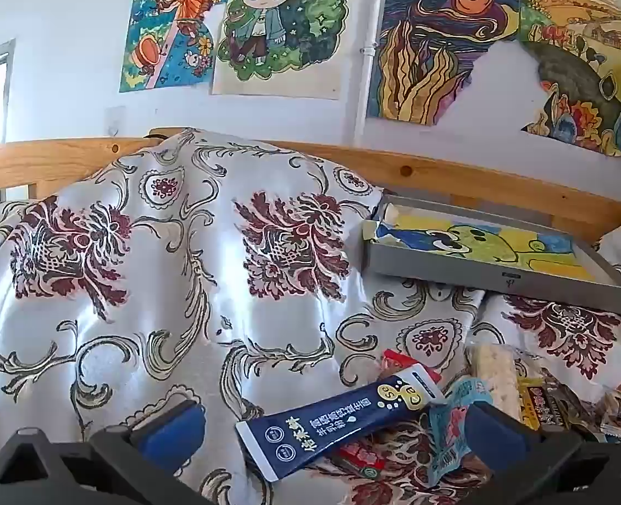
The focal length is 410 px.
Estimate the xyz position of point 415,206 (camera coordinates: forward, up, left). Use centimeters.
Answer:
(67.6, 8.2, -17.7)

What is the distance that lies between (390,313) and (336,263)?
0.275 feet

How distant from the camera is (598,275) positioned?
50.3 centimetres

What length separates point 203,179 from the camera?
46.1 cm

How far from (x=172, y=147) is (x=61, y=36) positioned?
27.22 inches

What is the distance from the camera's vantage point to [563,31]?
23.62 inches

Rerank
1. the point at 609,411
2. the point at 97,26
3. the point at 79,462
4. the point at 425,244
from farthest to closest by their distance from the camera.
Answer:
the point at 97,26, the point at 425,244, the point at 609,411, the point at 79,462

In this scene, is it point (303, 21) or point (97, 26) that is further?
point (97, 26)

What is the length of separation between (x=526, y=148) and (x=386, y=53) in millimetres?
316

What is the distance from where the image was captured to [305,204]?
52.1cm

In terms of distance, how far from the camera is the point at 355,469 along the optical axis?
246mm

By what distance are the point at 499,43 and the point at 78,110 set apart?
0.95 m

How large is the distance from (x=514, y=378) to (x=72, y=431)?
12.87 inches

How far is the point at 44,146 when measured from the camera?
438 mm

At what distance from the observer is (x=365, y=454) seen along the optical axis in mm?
266

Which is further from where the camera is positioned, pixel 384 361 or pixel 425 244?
pixel 425 244

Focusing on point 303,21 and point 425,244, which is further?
point 303,21

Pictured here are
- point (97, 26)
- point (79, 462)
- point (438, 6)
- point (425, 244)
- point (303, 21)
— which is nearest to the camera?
point (79, 462)

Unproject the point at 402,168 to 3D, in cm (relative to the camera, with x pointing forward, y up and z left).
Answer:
(67.1, 14.6, -15.3)

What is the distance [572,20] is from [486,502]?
0.89 metres

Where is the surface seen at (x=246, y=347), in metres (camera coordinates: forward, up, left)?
(0.328, -0.078, 0.054)

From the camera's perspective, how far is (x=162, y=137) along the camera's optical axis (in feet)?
2.29

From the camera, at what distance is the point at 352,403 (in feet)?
0.90
